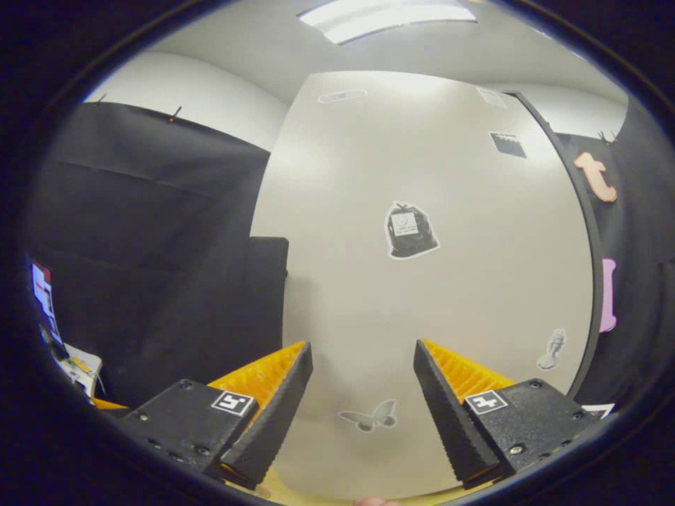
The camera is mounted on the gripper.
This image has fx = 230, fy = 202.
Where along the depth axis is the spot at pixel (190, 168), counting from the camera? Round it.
79 cm
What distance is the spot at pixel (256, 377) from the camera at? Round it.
10 cm
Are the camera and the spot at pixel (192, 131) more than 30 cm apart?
Yes
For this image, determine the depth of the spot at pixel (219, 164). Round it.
86 cm
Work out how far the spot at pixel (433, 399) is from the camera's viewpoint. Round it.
9 cm
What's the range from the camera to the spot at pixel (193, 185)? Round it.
77 cm
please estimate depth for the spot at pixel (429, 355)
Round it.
12 cm
